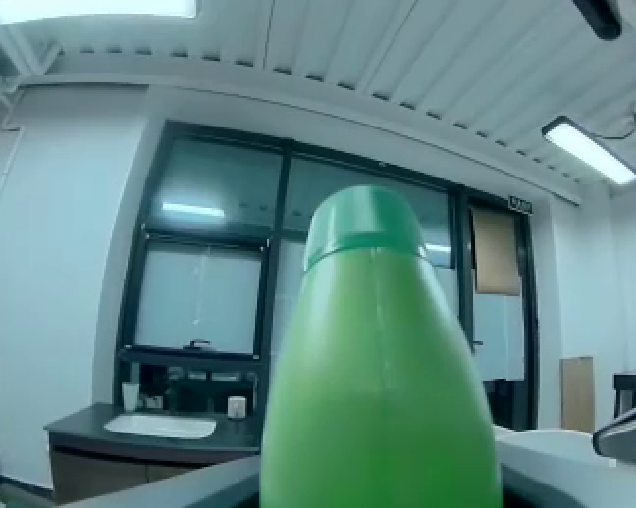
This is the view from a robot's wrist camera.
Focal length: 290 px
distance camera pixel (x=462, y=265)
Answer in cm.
235.5 centimetres
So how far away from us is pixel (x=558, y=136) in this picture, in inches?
56.9 inches
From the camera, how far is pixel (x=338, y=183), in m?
2.348 metres
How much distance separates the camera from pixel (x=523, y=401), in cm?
218.8 centimetres
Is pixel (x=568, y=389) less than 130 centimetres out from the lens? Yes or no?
No
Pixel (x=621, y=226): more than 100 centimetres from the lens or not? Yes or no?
Yes
